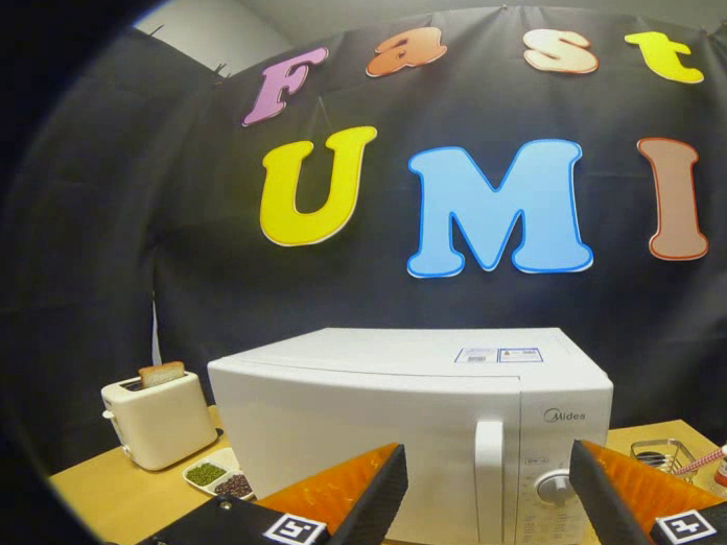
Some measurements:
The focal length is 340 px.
**Q: distance between the white microwave located at column 409, row 435 and the pale upright handle located at column 489, row 482? Write numbers in words.**
seven centimetres

**the depth at the white microwave located at column 409, row 435? Write numbers in words.**
twenty-three centimetres

**If I'm looking through this camera, how far away is the pale upright handle located at column 489, row 482? Write numbers in words.**
nineteen centimetres

